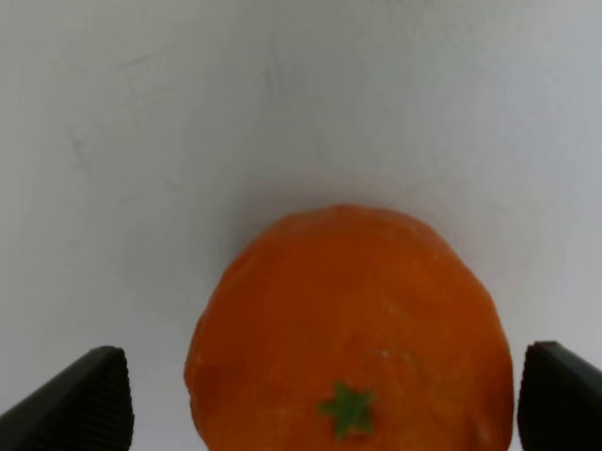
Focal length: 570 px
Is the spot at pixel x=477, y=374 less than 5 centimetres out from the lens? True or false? False
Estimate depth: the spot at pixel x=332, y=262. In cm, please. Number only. 10.1
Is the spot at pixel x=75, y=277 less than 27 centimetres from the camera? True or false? True
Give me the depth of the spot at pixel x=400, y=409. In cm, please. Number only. 9.9
